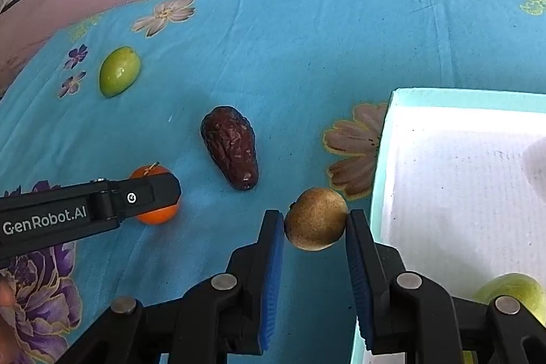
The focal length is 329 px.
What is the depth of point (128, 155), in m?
0.23
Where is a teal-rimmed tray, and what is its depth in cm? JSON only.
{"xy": [384, 163], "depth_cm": 15.1}
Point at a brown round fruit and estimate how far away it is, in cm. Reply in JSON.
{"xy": [316, 219], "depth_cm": 12.1}
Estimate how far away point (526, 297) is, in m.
0.10
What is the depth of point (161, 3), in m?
0.38
